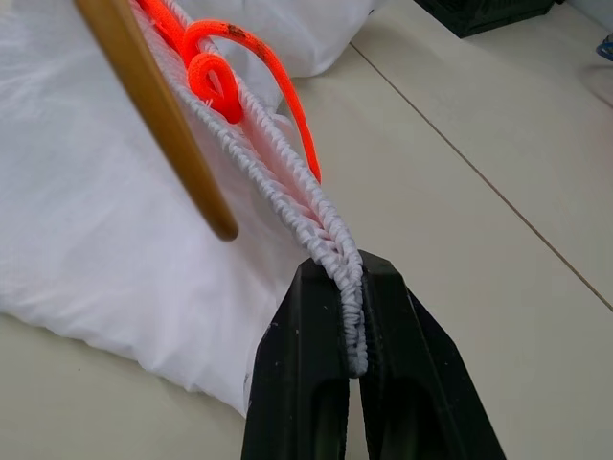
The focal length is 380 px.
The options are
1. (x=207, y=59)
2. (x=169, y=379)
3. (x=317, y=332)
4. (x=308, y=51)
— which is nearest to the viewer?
(x=317, y=332)

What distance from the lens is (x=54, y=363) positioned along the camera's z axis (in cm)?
17.2

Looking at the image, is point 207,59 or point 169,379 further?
point 169,379

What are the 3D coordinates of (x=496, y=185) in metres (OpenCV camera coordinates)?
(0.156, -0.035, 0.300)

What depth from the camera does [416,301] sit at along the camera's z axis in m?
0.069

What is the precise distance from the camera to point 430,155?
30.5 centimetres

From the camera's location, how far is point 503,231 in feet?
0.906

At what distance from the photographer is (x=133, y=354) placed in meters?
0.176

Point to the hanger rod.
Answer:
[152, 114]

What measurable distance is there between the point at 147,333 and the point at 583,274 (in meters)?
0.291

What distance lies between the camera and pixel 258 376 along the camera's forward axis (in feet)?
0.196

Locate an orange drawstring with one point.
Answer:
(230, 32)

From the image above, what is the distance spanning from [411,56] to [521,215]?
196mm

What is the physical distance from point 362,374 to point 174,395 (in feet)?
0.456

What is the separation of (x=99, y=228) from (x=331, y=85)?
225 mm

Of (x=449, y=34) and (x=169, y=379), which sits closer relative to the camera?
(x=169, y=379)

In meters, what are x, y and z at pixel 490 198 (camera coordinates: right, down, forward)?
(0.147, -0.024, 0.292)

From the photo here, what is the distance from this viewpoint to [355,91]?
333mm

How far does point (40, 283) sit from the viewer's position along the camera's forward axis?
0.599 feet
